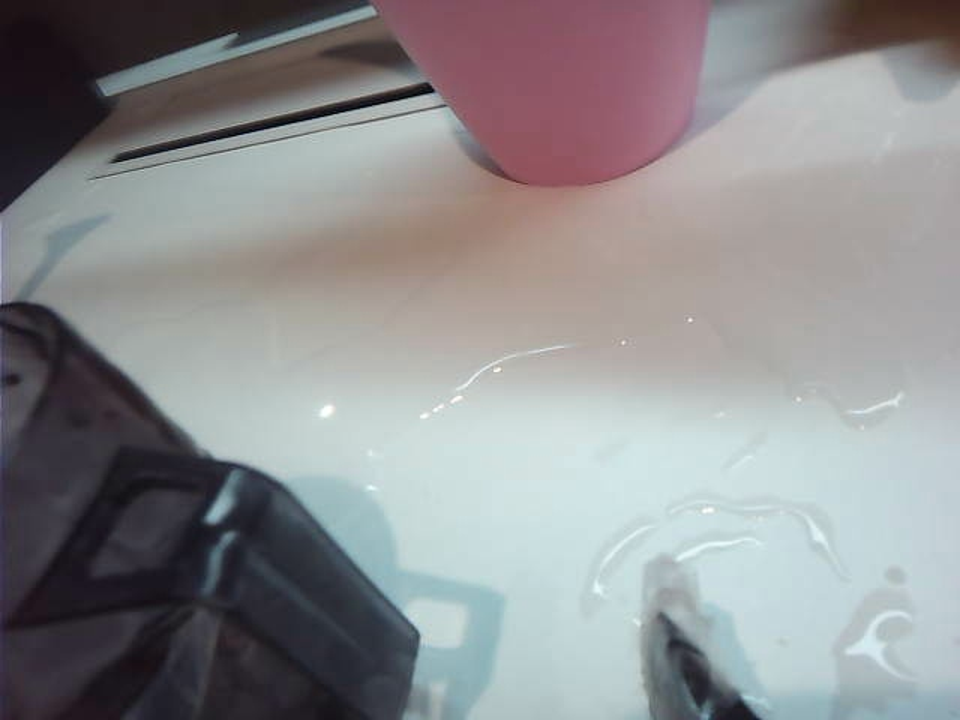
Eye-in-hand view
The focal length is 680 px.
From the camera, how far is the cup at (135, 555)? [centimeters]
approx. 9.1cm

Where's the cup at (135, 555) relative to the claw, left or right?
left

Should the gripper go up or down in the onboard camera view so it's aimed squarely at the cup at (135, 555)?
up

